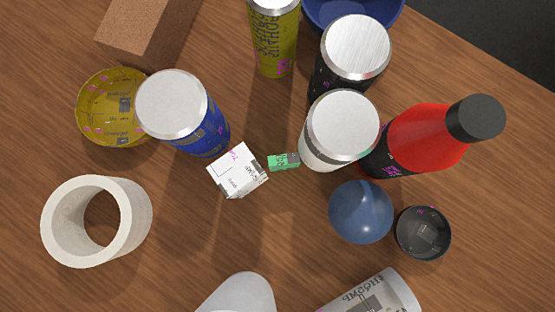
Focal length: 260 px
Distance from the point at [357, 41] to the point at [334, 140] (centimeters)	9.5cm
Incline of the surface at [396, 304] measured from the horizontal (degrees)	8 deg
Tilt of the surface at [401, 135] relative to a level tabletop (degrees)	67 deg
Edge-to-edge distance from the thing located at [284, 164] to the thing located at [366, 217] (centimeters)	5.0cm
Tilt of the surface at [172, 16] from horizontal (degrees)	90 deg
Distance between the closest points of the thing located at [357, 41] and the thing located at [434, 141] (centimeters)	4.1cm
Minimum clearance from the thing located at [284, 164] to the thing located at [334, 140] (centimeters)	0.5cm
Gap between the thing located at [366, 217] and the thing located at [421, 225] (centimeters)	1.8cm
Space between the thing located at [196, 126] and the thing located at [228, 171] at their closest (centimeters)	2.9cm
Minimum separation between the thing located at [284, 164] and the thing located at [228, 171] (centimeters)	0.7cm
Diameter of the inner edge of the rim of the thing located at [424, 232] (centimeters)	6.3cm
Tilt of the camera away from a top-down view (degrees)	9 deg
